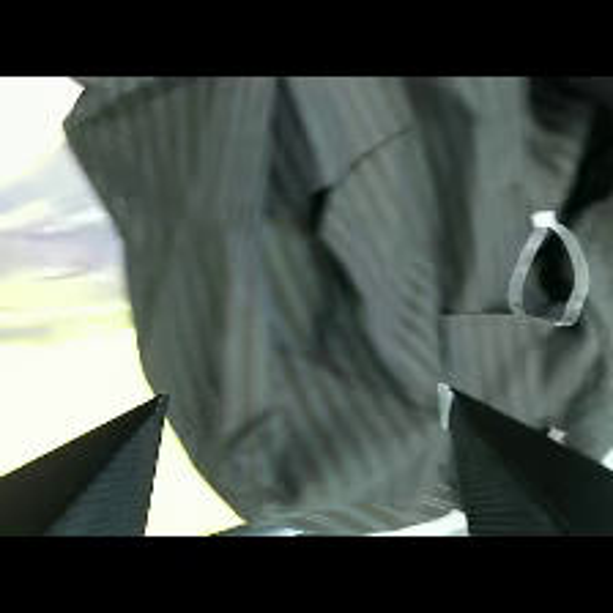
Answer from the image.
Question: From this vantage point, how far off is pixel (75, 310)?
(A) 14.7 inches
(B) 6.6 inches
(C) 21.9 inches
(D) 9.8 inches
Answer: (A) 14.7 inches

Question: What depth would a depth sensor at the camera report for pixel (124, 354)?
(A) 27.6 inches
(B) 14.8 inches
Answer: (B) 14.8 inches

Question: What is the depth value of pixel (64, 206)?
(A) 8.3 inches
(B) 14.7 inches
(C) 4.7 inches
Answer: (B) 14.7 inches

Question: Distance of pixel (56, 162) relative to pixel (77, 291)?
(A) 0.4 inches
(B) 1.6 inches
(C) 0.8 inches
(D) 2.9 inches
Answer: (D) 2.9 inches

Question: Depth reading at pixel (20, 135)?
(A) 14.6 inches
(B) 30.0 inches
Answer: (A) 14.6 inches

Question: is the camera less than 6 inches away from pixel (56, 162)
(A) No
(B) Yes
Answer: (A) No

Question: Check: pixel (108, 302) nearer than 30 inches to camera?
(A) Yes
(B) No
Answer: (A) Yes

